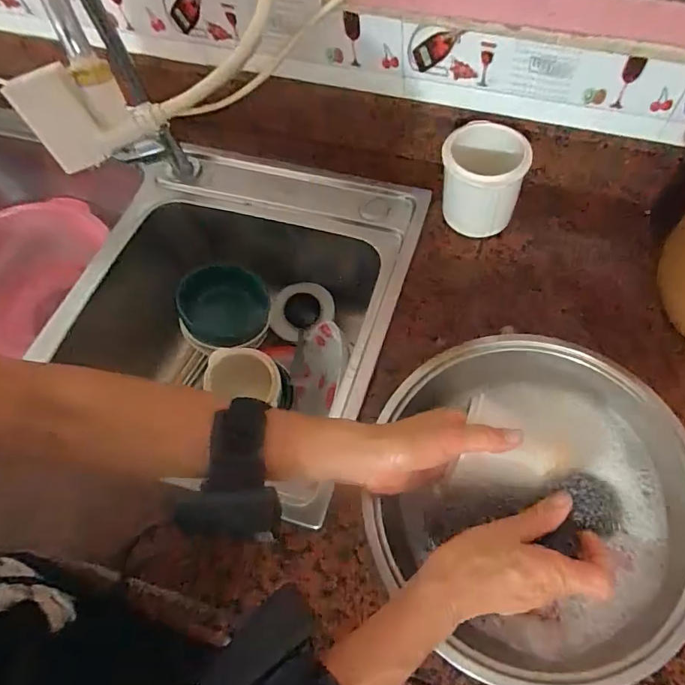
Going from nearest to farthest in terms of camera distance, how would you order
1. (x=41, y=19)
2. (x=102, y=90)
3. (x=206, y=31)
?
(x=102, y=90) < (x=206, y=31) < (x=41, y=19)

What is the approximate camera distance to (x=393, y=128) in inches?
23.11

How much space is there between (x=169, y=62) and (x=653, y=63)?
0.572 metres

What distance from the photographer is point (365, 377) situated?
498 millimetres

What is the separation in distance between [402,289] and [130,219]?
0.392 m

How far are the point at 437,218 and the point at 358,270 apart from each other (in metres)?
0.155

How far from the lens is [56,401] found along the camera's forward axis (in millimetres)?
313

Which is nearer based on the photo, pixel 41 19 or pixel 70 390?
pixel 70 390

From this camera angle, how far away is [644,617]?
329 millimetres

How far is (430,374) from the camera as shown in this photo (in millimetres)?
415

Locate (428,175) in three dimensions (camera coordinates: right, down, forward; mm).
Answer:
(117, -216, 600)

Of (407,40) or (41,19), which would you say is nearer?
(407,40)

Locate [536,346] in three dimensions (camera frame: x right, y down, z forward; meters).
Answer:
(0.183, 0.004, 0.407)

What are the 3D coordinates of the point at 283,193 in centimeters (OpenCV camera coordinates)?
(-7.1, -19.3, 62.6)

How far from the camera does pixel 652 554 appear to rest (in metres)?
0.347

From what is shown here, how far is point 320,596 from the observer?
0.399 m

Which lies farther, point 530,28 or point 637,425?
point 530,28

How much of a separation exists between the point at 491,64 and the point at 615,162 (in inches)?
7.13

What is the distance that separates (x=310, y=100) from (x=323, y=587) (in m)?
0.560

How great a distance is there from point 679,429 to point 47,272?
0.972 m

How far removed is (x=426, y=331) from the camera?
50.5 cm

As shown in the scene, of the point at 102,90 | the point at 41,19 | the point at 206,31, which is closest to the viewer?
the point at 102,90

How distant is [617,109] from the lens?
467 mm
